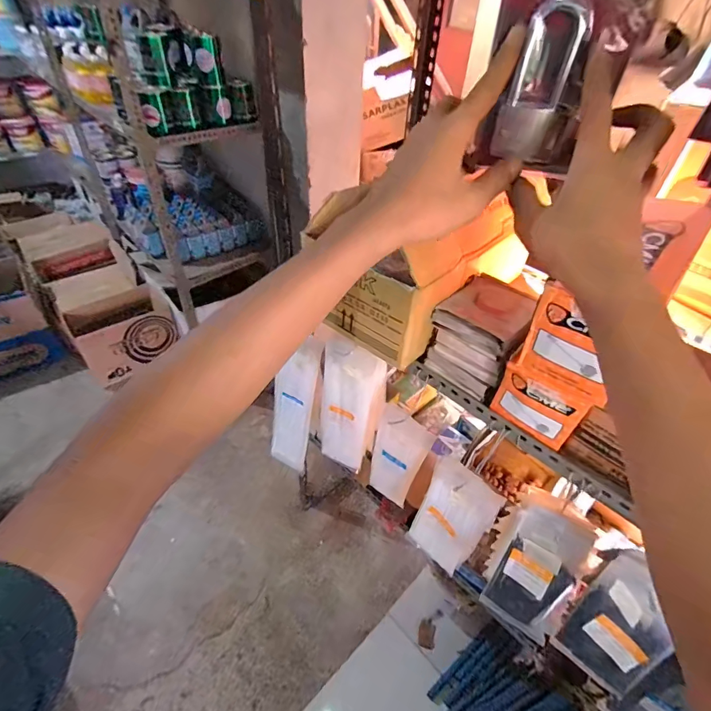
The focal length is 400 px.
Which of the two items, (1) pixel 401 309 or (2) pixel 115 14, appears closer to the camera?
(1) pixel 401 309

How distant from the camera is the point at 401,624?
132.2 centimetres

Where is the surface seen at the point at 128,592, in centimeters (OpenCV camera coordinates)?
(-77.5, 80.9, 137.6)

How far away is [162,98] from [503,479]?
1.628 meters

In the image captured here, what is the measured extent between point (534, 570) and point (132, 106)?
5.372 feet

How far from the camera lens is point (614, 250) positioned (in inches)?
10.19

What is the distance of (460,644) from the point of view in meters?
1.278

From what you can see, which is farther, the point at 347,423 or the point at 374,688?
the point at 374,688

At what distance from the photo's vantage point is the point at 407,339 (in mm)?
641

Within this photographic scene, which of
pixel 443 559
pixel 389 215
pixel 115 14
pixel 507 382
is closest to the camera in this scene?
pixel 389 215

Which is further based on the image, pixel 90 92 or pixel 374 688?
pixel 90 92

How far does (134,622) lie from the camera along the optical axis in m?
1.308

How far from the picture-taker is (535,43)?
30.4cm

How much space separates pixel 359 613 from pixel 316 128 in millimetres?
1685

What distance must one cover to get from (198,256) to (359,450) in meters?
1.391

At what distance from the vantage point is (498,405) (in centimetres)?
61.8

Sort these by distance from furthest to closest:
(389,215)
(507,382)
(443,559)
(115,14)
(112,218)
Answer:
(112,218)
(115,14)
(443,559)
(507,382)
(389,215)

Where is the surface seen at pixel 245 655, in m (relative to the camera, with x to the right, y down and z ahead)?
(-0.347, 0.943, 1.265)

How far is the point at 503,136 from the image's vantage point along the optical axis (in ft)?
1.117

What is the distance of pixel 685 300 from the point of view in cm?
82.1

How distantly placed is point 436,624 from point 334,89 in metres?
1.842

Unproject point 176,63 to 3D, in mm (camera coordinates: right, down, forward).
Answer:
(-641, -1044, 1439)

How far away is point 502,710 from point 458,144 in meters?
1.499
